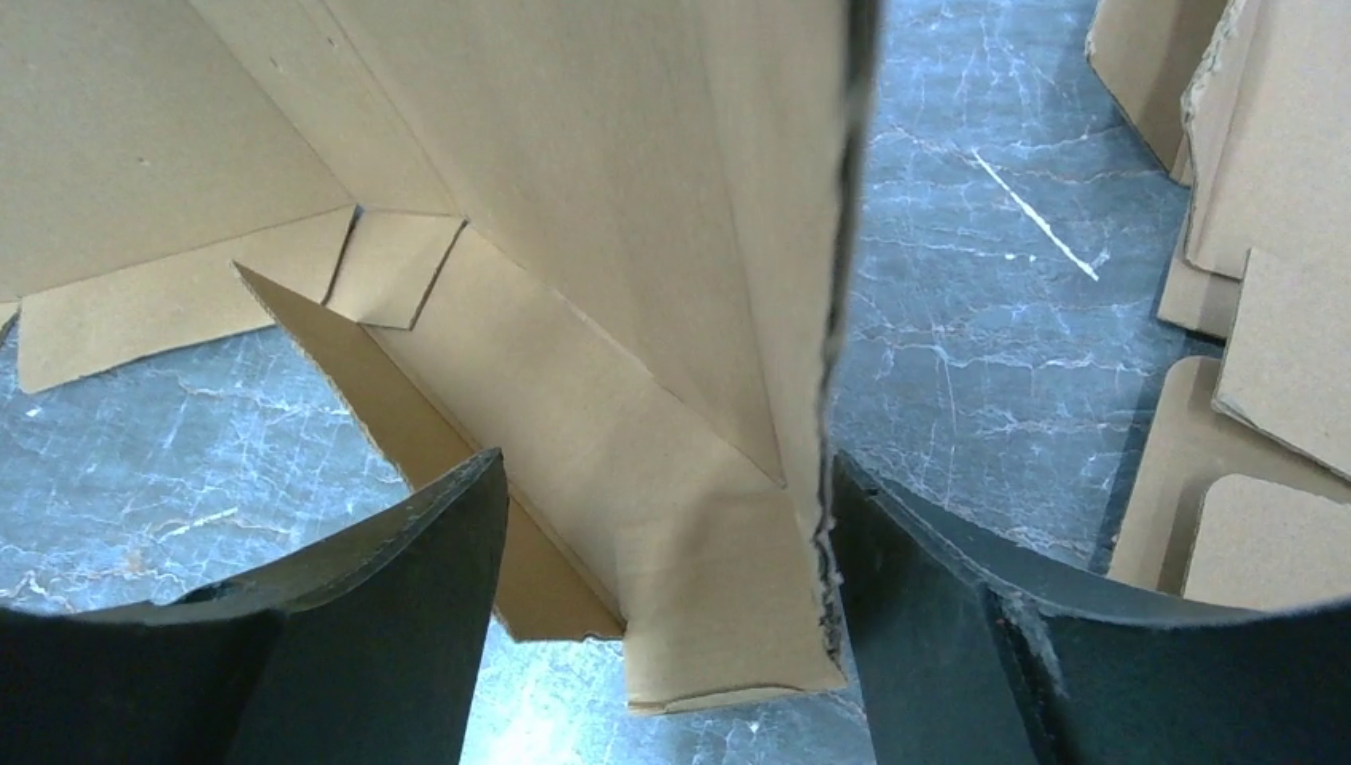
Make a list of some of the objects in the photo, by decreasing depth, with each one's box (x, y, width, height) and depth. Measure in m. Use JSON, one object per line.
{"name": "flat cardboard piece", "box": [18, 206, 336, 188], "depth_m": 0.320}
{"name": "flat cardboard piece", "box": [327, 212, 138, 118], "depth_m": 0.292}
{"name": "flat cardboard piece", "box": [0, 0, 352, 300], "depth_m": 0.273}
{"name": "flat cardboard piece", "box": [191, 0, 266, 215], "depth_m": 0.239}
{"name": "flat cardboard piece", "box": [371, 226, 462, 483], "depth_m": 0.233}
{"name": "flat cardboard piece", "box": [1185, 0, 166, 279], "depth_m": 0.231}
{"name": "flat cardboard piece", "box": [1087, 0, 140, 182], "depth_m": 0.228}
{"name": "flat cardboard piece", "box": [1157, 237, 84, 102], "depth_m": 0.213}
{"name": "flat cardboard piece", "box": [1109, 357, 242, 237], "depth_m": 0.188}
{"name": "flat cardboard piece", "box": [237, 266, 384, 375], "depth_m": 0.185}
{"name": "flat cardboard piece", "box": [1214, 250, 137, 227], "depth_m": 0.183}
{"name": "flat cardboard piece", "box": [1182, 475, 169, 135], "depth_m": 0.169}

